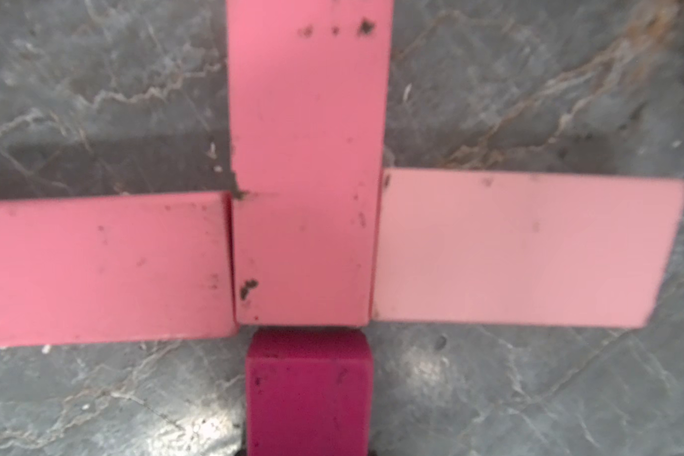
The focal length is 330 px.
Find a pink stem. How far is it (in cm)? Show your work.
Location: (306, 134)
Edge pixels: (230, 152), (382, 152)
Size in pixels = 382 - 230 = 152 px
Real size ~ 2.8 cm
Depth = focal length * real size / size in pixels = 330 * 2.8 / 152 = 6.1 cm
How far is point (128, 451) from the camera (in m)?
0.095
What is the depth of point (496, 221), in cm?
6.6
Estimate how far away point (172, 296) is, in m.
0.069
